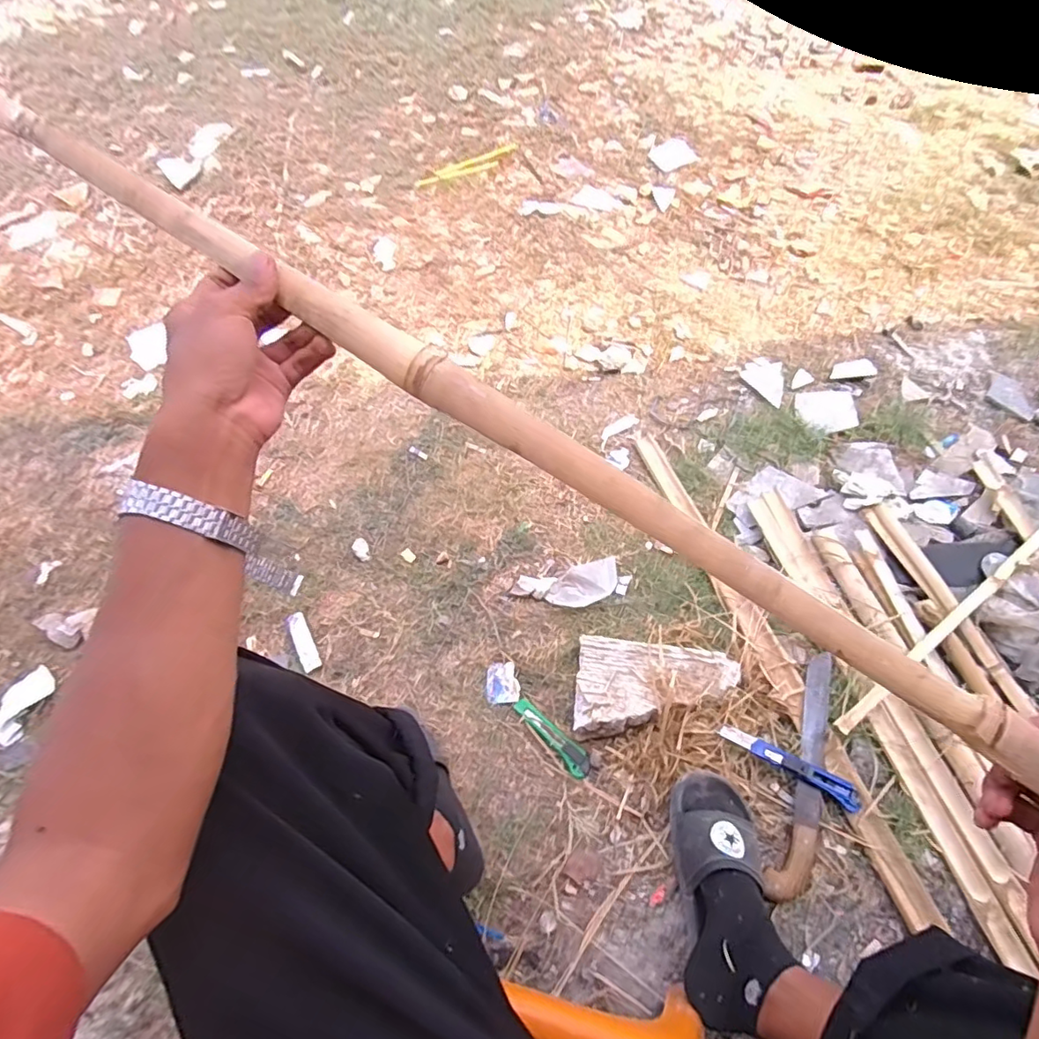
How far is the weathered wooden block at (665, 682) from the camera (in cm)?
76.8
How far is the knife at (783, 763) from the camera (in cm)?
71.6
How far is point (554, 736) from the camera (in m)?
0.767
